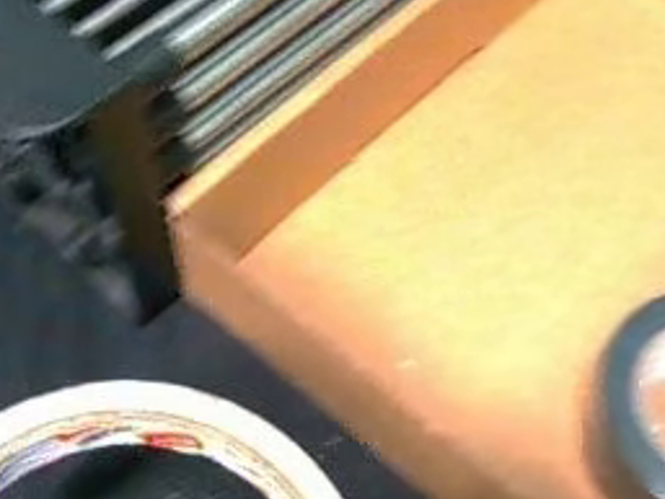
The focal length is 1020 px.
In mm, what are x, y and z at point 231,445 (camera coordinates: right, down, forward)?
(-19, 37, 191)

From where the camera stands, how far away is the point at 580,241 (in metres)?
0.292

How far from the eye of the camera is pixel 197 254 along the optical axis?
0.254 m

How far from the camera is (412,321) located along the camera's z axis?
27.6cm

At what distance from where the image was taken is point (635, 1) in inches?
13.79

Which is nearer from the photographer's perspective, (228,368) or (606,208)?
(228,368)

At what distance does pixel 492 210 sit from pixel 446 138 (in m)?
0.030

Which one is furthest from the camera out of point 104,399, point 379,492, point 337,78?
point 337,78

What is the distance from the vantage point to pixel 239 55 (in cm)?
24.6

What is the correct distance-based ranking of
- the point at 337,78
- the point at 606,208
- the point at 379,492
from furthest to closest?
the point at 606,208 > the point at 337,78 > the point at 379,492

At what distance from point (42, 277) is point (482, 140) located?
5.38 inches

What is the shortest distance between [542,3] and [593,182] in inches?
3.07

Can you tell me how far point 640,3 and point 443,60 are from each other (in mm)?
81

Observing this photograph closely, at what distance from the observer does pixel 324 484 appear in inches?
7.32

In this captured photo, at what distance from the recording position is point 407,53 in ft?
0.972

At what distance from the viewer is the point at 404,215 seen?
0.297 meters

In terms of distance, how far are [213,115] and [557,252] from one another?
0.106 meters

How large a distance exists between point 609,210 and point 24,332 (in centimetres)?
16.9

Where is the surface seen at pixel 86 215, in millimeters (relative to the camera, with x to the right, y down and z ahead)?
(-64, -9, 267)

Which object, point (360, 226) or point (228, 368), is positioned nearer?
point (228, 368)

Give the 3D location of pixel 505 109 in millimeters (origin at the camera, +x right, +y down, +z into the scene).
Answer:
(54, -44, 321)

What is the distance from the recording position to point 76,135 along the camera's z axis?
21.3 centimetres

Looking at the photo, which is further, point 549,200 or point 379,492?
point 549,200
